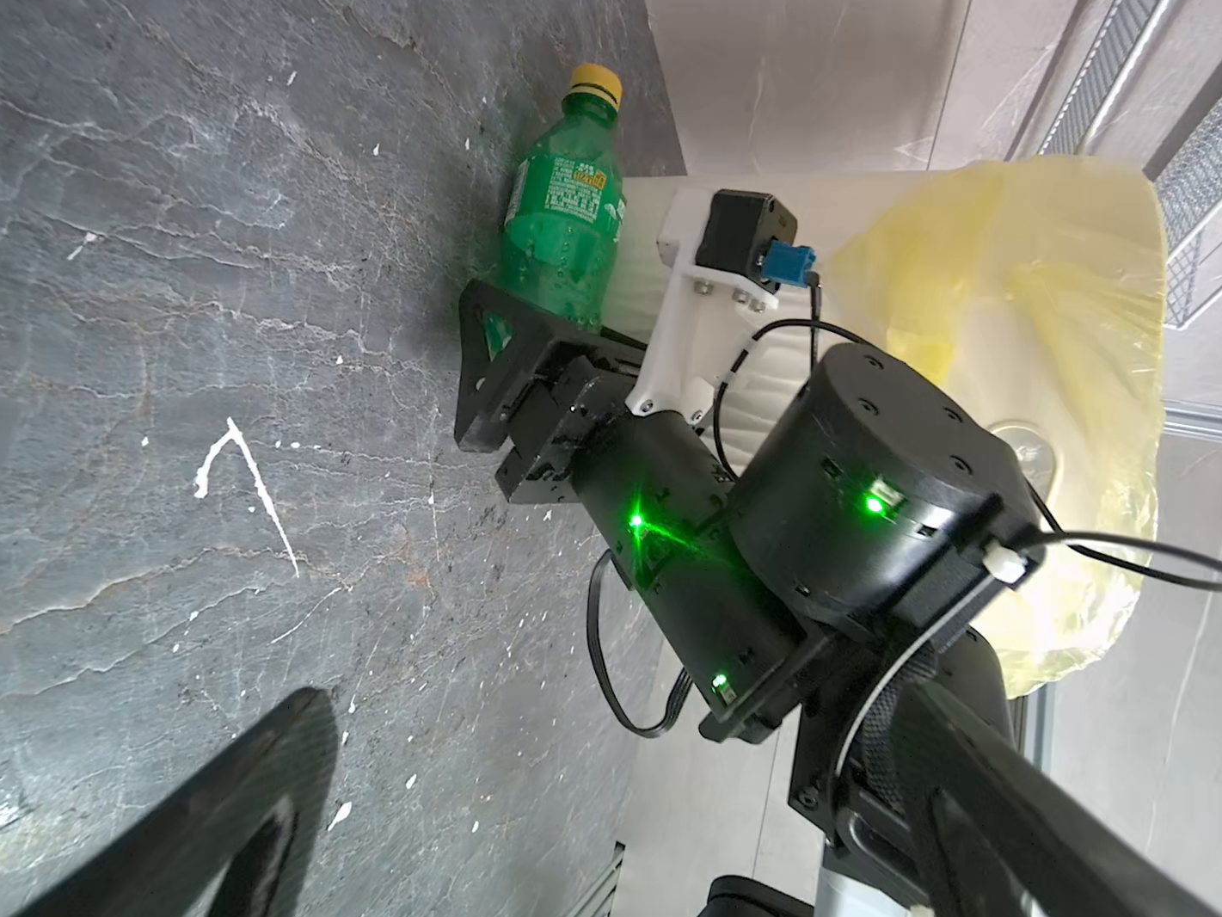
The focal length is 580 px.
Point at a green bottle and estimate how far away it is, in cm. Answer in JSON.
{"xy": [562, 220], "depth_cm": 28.4}
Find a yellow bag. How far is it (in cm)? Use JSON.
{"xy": [1004, 278], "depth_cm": 25.0}
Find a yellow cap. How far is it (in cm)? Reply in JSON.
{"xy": [597, 81], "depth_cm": 31.6}
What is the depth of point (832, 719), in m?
0.187
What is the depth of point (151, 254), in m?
0.164
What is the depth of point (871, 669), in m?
0.181
